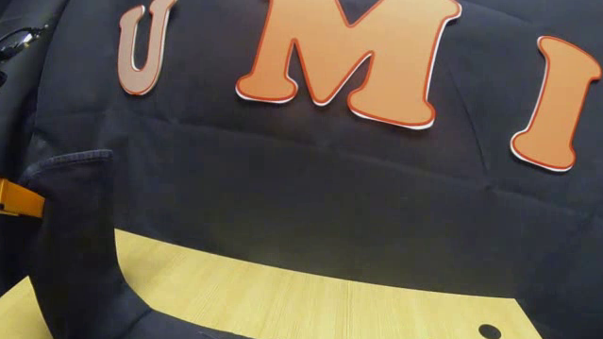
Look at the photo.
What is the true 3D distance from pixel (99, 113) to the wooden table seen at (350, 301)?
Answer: 31.7 in
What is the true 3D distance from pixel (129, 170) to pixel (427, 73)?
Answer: 27.5 in
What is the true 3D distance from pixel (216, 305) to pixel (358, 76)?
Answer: 20.9 in
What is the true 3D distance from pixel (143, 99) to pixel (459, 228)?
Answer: 29.9 in
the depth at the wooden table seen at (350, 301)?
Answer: 21.5 in
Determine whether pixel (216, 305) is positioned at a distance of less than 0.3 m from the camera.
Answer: No
